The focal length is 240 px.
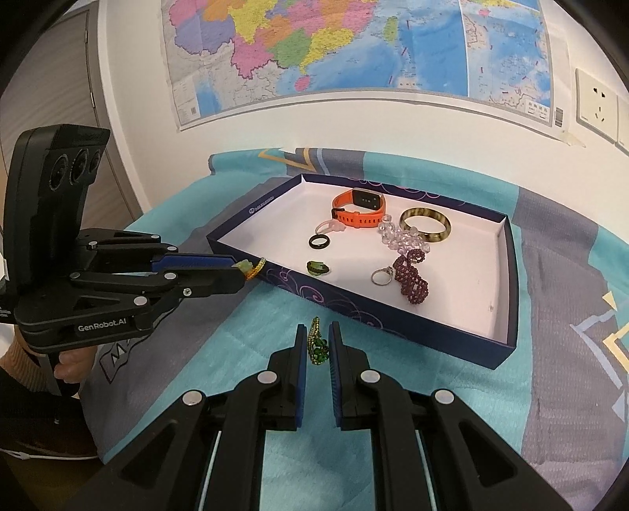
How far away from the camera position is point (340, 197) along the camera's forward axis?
30.1 cm

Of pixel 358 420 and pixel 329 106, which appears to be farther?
pixel 329 106

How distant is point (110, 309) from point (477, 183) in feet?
1.350

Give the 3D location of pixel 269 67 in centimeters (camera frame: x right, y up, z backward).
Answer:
(-9.0, 39.7, -33.7)

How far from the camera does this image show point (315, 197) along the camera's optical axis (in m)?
0.344

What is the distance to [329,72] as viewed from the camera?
30.0 centimetres

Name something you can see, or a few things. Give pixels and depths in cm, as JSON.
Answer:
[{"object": "tray", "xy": [433, 322], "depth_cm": 13.6}]

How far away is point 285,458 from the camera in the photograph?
0.370ft

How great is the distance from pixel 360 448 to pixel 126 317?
0.144 m

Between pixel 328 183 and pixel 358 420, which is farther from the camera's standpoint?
pixel 328 183

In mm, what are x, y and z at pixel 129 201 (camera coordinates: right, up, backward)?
(-1108, 417, -1068)

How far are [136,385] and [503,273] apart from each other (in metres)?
0.357

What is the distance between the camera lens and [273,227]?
29.7 centimetres

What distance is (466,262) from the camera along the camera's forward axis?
0.690ft

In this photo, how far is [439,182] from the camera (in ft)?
1.021

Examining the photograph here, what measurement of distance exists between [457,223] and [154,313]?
1.015ft

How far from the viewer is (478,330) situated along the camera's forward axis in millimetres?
155
